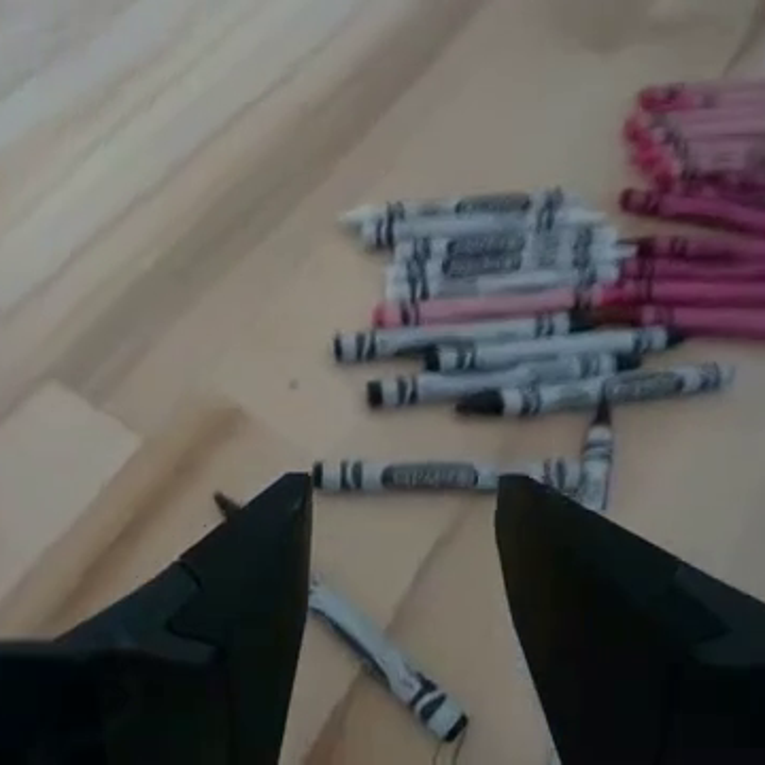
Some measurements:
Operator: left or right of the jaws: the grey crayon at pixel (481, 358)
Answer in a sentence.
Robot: With respect to the fingers, the grey crayon at pixel (481, 358) is located on the right.
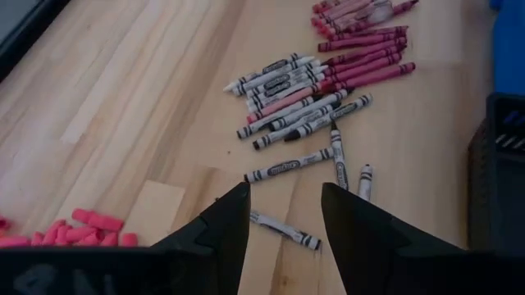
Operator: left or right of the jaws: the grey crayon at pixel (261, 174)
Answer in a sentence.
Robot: With respect to the fingers, the grey crayon at pixel (261, 174) is located on the left.
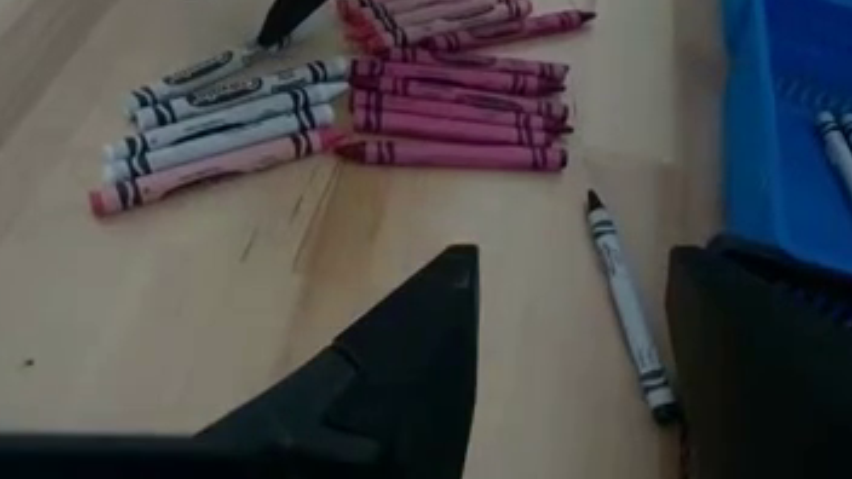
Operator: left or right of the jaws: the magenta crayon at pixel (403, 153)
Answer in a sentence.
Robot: With respect to the fingers, the magenta crayon at pixel (403, 153) is located on the left.
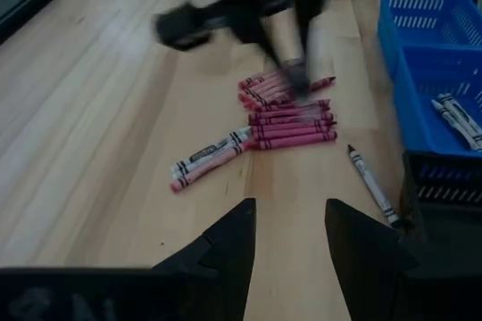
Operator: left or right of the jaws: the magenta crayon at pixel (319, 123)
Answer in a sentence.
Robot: With respect to the fingers, the magenta crayon at pixel (319, 123) is located on the right.
